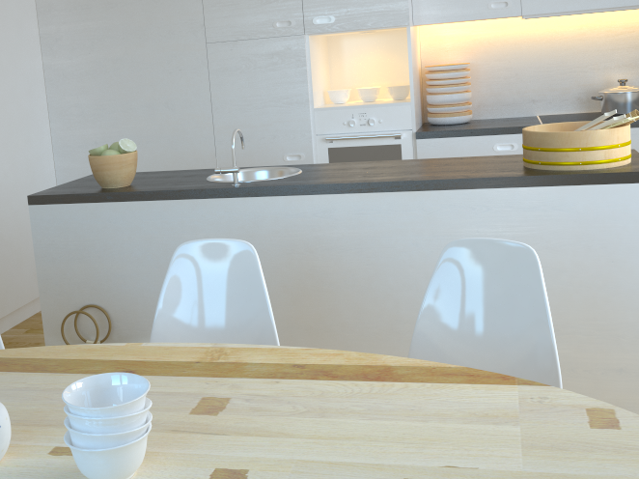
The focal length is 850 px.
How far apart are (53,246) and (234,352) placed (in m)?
1.66

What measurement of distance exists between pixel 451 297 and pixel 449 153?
101 inches

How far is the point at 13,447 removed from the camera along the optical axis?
1.63m

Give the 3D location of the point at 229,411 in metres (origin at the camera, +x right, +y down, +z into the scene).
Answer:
(-0.18, 0.35, 1.75)

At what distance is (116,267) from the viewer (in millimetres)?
3433

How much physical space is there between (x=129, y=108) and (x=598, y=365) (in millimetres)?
3216

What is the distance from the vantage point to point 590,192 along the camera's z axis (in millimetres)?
3009

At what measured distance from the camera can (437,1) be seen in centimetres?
488

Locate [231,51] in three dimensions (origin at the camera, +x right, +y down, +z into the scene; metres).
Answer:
(-0.52, -1.11, 4.97)

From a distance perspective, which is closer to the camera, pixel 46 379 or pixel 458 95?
pixel 46 379

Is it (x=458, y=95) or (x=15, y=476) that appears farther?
(x=458, y=95)

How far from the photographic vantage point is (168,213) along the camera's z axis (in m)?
3.34

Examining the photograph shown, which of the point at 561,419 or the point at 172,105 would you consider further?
the point at 172,105

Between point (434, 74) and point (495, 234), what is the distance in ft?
7.24

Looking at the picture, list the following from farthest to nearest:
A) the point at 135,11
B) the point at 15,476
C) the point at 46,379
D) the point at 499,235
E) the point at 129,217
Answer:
the point at 135,11
the point at 129,217
the point at 499,235
the point at 46,379
the point at 15,476

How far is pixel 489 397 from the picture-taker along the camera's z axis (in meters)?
1.75

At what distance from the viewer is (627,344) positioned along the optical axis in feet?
10.2

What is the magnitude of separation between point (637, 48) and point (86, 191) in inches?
134

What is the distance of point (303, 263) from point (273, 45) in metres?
2.06

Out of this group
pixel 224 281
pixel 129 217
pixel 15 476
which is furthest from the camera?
pixel 129 217

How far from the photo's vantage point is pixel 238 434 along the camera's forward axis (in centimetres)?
164

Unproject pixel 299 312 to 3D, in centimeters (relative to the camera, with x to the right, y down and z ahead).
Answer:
(-8, 28, 332)

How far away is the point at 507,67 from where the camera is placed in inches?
207
